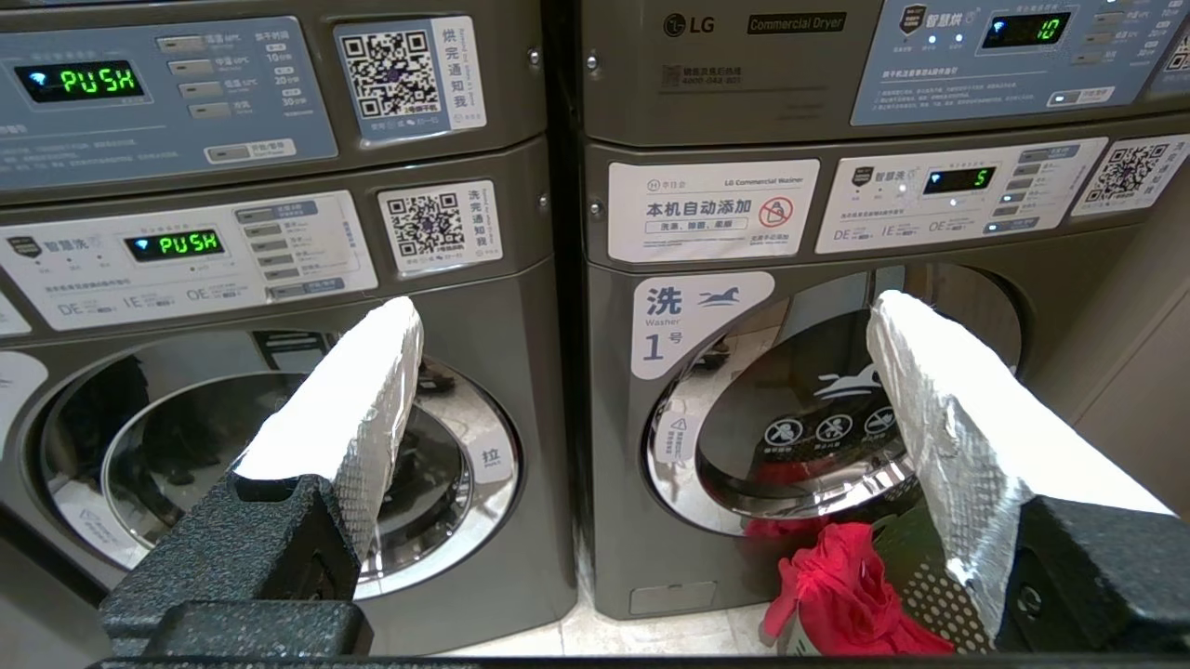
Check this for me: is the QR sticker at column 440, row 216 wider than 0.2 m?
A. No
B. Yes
A

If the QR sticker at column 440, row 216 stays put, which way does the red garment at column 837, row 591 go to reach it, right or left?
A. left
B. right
A

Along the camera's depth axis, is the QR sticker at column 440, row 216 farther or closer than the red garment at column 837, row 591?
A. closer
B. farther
A

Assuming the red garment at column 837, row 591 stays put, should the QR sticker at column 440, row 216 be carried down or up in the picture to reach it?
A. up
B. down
B

